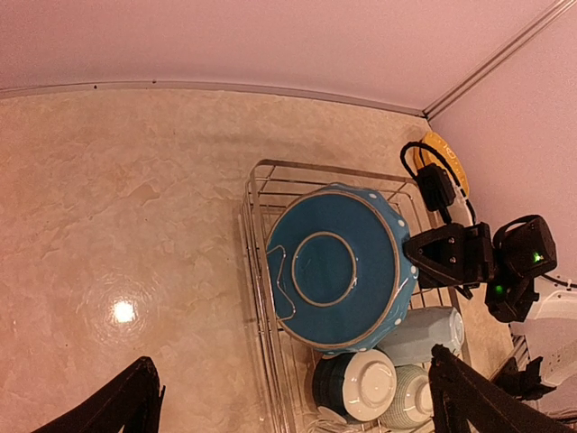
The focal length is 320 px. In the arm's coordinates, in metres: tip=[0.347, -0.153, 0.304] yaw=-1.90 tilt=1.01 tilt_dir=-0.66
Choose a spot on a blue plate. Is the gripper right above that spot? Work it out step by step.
Blue plate: pixel (343, 279)
Going straight down, the gripper lands at: (176, 365)
Gap right in the image ~ 0.144 m
Gap up in the image ~ 0.092 m
Image right, in the arm's axes = (cos(yaw), sin(yaw)) = (cos(-1.90), sin(-1.90)) = (-0.323, -0.946)
Image up, in the arm's axes = (-sin(yaw), cos(yaw)) = (0.946, -0.323)
Move = gap right * image right + gap up * image up = 0.144 * (-0.323, -0.946) + 0.092 * (0.946, -0.323) = (0.041, -0.166) m
Goal = tip + move = (0.347, -0.153) + (0.041, -0.166) = (0.388, -0.319) m
Length of the move = sqrt(0.041**2 + (-0.166)**2) = 0.171 m
Lined up (within 0.02 m)? 0.171 >= 0.02, so no
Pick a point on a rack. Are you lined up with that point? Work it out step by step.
Rack: pixel (275, 182)
Going straight down, the gripper lands at: (176, 365)
Gap right in the image ~ 0.123 m
Gap up in the image ~ 0.279 m
Image right, in the arm's axes = (cos(yaw), sin(yaw)) = (cos(-1.90), sin(-1.90)) = (-0.323, -0.946)
Image up, in the arm's axes = (-sin(yaw), cos(yaw)) = (0.946, -0.323)
Move = gap right * image right + gap up * image up = 0.123 * (-0.323, -0.946) + 0.279 * (0.946, -0.323) = (0.224, -0.206) m
Goal = tip + move = (0.347, -0.153) + (0.224, -0.206) = (0.571, -0.359) m
Length of the move = sqrt(0.224**2 + (-0.206)**2) = 0.304 m
Lined up (within 0.02 m)? 0.304 >= 0.02, so no
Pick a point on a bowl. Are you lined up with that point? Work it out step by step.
Bowl: pixel (353, 383)
Going straight down, the gripper lands at: (176, 365)
Gap right in the image ~ 0.189 m
Gap up in the image ~ -0.020 m
Image right, in the arm's axes = (cos(yaw), sin(yaw)) = (cos(-1.90), sin(-1.90)) = (-0.323, -0.946)
Image up, in the arm's axes = (-sin(yaw), cos(yaw)) = (0.946, -0.323)
Move = gap right * image right + gap up * image up = 0.189 * (-0.323, -0.946) + (-0.020) * (0.946, -0.323) = (-0.080, -0.172) m
Goal = tip + move = (0.347, -0.153) + (-0.080, -0.172) = (0.267, -0.325) m
Length of the move = sqrt((-0.080)**2 + (-0.172)**2) = 0.190 m
Lined up (within 0.02 m)? 0.190 >= 0.02, so no
